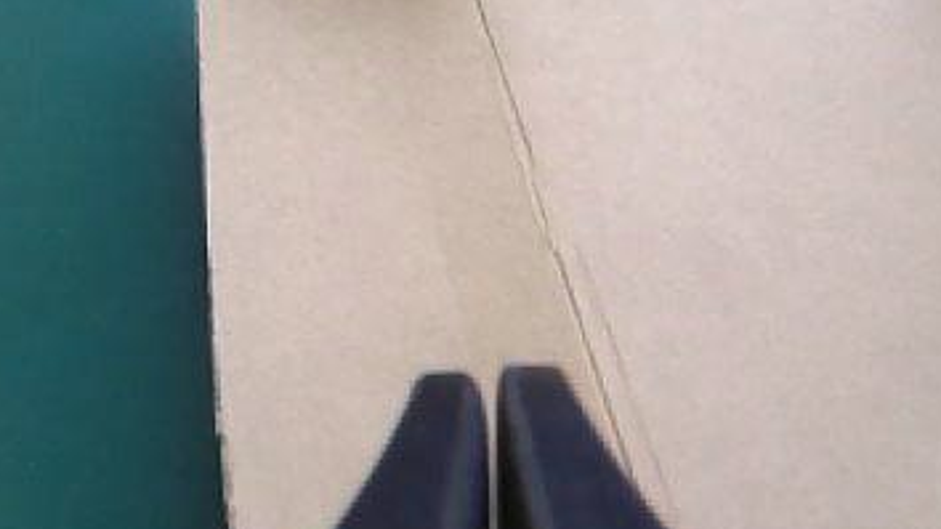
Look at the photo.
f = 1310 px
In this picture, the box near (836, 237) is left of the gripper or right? From the hand's current position, the box near (836, 237) is to the right.
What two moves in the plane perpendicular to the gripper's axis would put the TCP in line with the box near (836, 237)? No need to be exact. To center the box near (836, 237) on the tool axis, the gripper moves 0.10 m right and 0.09 m down.
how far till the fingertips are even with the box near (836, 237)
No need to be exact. Counting only the direction the gripper points, the box near (836, 237) is ahead of the jaw tips by 0.24 m.
